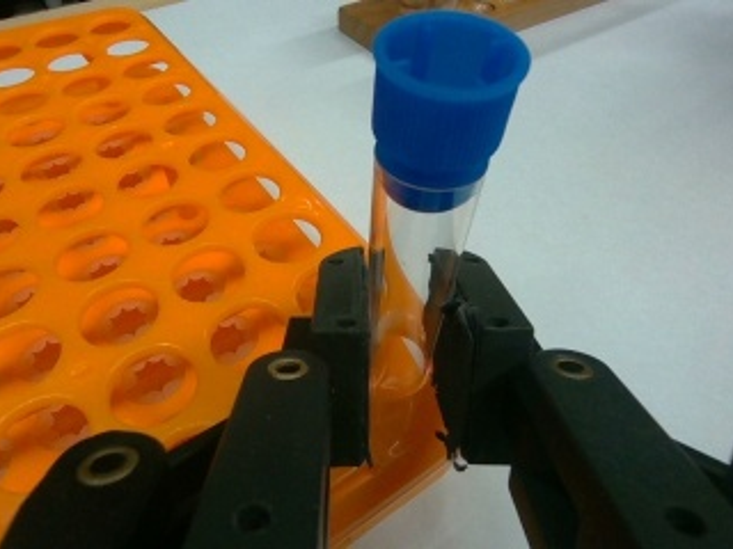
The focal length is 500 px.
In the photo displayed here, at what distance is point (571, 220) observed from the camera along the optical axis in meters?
0.211

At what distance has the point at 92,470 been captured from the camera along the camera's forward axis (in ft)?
0.184

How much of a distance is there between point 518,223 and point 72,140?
0.169 m

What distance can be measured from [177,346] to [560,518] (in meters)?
0.082

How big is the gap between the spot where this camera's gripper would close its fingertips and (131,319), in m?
0.062

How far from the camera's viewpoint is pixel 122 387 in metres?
0.103

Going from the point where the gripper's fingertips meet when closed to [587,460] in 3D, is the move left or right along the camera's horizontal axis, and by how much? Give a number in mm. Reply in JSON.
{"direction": "right", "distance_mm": 17}

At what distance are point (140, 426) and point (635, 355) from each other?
0.153 m

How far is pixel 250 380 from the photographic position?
2.65 inches

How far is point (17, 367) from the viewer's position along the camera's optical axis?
106 mm

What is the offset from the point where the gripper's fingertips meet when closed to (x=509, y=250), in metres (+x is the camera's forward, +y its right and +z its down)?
(0.085, 0.050, -0.017)

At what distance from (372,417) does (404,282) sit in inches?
1.18

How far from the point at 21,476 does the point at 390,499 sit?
6.9 cm

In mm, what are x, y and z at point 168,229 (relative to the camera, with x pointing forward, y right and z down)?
(135, -54, -12)

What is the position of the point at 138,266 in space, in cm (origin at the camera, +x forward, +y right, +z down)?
(12.3, -5.7, -0.2)

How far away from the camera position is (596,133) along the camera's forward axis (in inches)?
10.02

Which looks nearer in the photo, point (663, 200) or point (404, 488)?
point (404, 488)

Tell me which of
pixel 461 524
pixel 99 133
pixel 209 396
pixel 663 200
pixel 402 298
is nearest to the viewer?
pixel 402 298

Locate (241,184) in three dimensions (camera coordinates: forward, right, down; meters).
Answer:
(0.148, -0.037, -0.027)

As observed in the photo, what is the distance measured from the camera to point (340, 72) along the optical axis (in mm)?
289

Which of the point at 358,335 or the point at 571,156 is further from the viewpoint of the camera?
the point at 571,156

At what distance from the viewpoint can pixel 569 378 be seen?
0.069 m

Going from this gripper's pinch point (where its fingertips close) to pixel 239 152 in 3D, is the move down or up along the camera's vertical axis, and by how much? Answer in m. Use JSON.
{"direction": "up", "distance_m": 0.047}

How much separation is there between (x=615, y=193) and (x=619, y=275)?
0.050 metres

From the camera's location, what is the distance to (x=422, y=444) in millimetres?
87

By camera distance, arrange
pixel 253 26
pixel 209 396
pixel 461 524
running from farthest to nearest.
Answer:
pixel 253 26
pixel 461 524
pixel 209 396

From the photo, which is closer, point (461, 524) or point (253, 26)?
point (461, 524)
